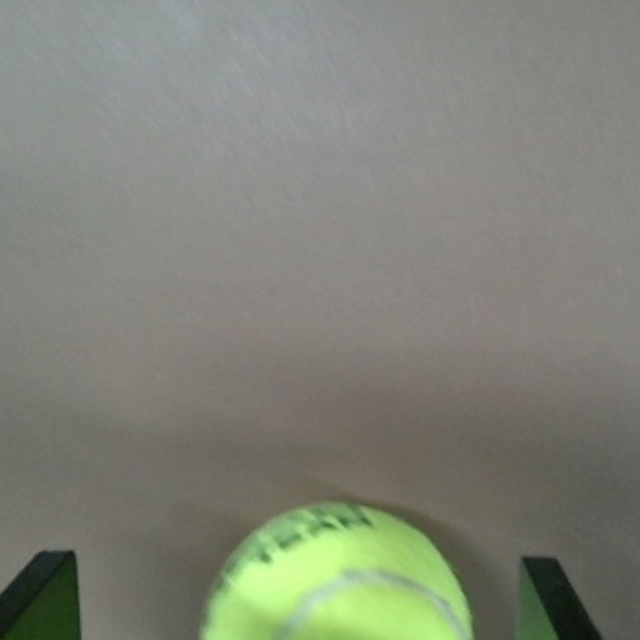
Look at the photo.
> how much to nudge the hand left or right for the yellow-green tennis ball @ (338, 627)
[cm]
Right: 0.7 cm.
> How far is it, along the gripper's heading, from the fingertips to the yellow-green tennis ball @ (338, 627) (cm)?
Roughly 0.9 cm.
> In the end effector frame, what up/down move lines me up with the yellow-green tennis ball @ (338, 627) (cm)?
Down: 1.8 cm.
